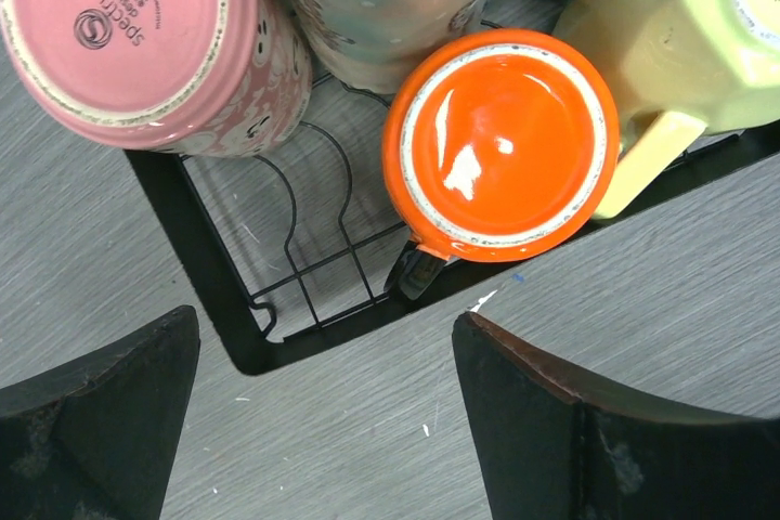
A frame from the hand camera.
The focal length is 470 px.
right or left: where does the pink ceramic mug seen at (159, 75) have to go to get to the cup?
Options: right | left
right
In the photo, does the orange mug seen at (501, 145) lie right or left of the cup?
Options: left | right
left
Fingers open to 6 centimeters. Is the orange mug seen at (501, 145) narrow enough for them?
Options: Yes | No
No
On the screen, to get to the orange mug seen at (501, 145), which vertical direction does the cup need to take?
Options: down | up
down
